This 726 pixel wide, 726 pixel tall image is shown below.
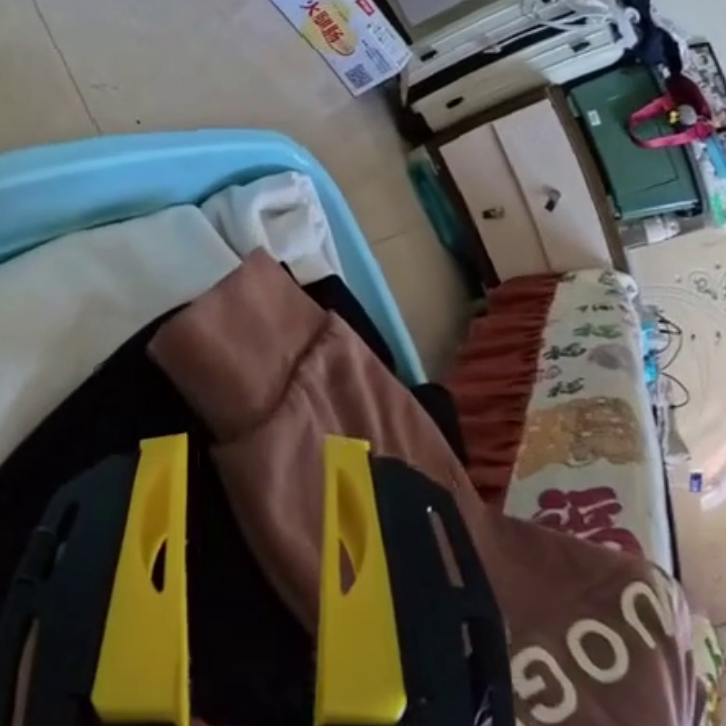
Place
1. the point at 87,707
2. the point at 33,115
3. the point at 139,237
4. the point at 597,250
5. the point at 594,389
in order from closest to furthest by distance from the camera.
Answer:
the point at 87,707
the point at 139,237
the point at 33,115
the point at 594,389
the point at 597,250

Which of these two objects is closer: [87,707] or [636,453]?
[87,707]

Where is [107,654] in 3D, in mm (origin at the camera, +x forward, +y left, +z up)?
(54, 38, -45)

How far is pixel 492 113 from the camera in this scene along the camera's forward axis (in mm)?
1289

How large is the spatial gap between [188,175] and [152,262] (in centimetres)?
8.2

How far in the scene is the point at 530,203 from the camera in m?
1.30

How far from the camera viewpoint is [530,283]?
1288 mm

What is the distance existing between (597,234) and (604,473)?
98.1 cm

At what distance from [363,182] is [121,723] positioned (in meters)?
1.20

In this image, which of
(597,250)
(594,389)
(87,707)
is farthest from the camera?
(597,250)

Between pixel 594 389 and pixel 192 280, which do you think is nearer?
pixel 192 280

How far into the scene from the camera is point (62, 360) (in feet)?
0.74

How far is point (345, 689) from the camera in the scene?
58mm

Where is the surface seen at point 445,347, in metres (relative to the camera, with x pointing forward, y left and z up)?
(1.213, -0.217, 0.043)

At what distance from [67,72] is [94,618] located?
71.3 centimetres

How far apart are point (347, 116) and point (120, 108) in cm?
75.0

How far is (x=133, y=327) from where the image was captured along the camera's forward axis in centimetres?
26.3

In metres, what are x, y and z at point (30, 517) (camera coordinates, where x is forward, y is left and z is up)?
(0.166, 0.153, -0.069)

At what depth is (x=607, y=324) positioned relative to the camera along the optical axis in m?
0.91

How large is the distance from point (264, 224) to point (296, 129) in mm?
718

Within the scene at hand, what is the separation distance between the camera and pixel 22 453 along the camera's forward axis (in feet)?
0.60

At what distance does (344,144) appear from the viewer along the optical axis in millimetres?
1109

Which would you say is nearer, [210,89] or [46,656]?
[46,656]
